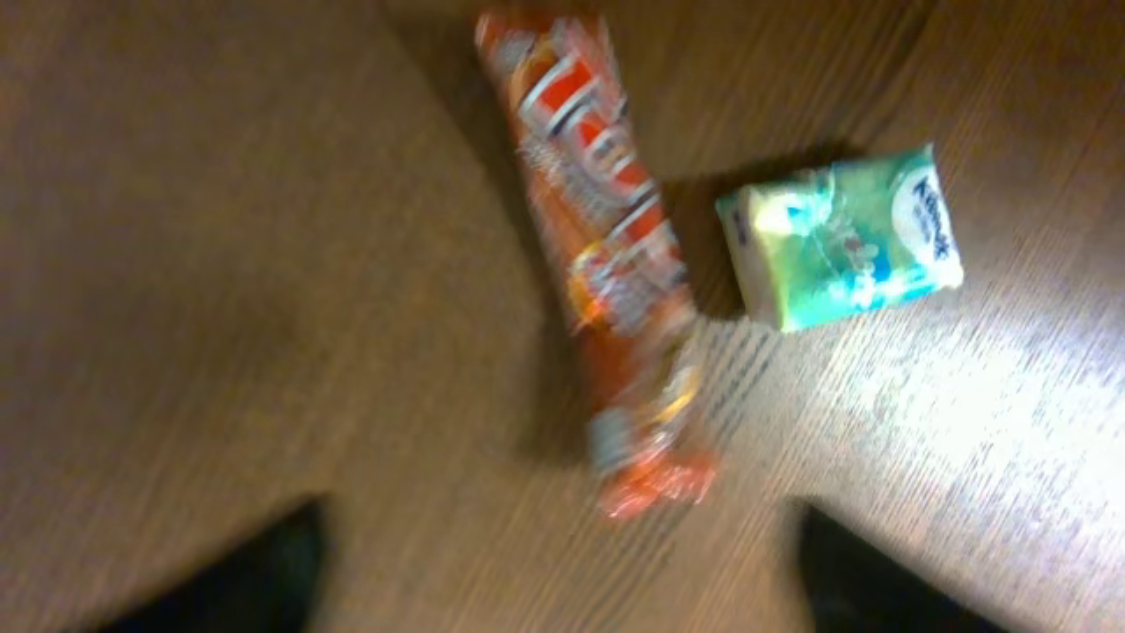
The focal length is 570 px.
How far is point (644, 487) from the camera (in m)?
0.189
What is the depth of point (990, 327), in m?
0.238
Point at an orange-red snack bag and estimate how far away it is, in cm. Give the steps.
Pixel: (610, 247)
Endpoints: (552, 267), (671, 235)
Size in the image = sqrt((671 - 552)**2 + (267 - 235)**2) = 123 px
Real size ~ 4.2 cm
Depth = focal length * real size / size in the image = 570 * 4.2 / 123 = 19.5 cm
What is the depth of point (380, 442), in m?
0.214
